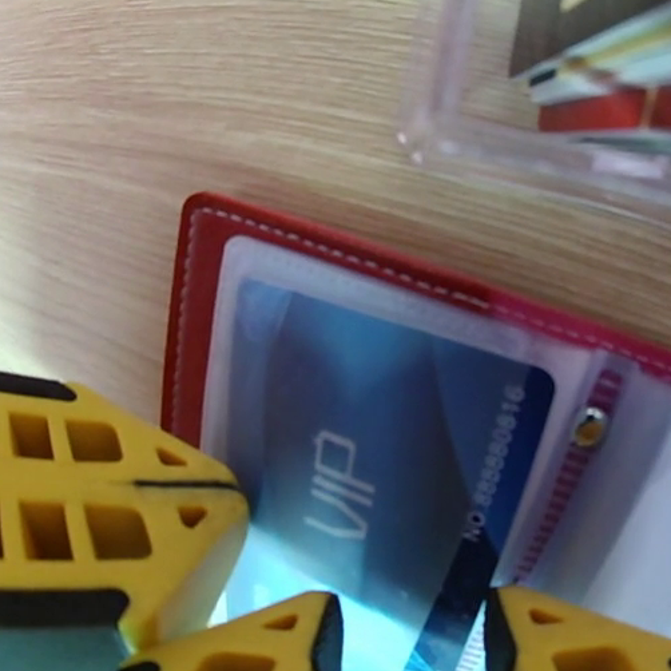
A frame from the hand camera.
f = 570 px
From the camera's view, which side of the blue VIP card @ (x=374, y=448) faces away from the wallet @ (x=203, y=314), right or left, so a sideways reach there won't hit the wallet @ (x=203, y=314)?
Right.
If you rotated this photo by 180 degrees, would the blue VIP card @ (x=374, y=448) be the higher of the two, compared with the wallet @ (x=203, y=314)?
Yes.
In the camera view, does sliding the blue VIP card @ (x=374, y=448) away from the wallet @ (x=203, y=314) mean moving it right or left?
Right.
